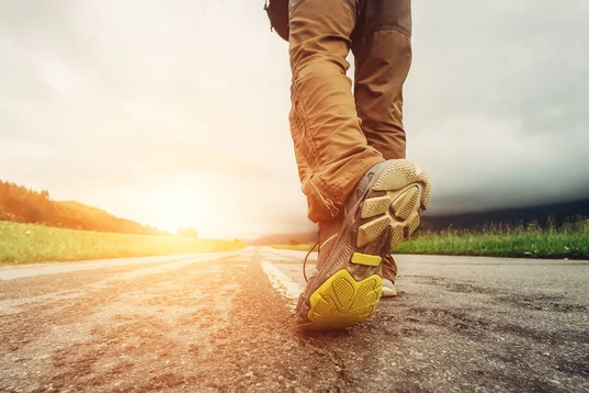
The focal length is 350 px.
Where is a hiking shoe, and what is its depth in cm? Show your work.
Position in the image: (364, 245)
Opposite edges: (316, 328), (410, 161)
Span in pixels = sqrt((410 - 316)**2 + (328 - 161)**2) = 192 px
Real span ~ 27.0 cm
Distance = focal length * real span / span in pixels = 350 * 27.0 / 192 = 49.2 cm
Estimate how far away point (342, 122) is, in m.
0.566
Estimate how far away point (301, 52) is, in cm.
62.0
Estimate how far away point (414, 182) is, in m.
0.510
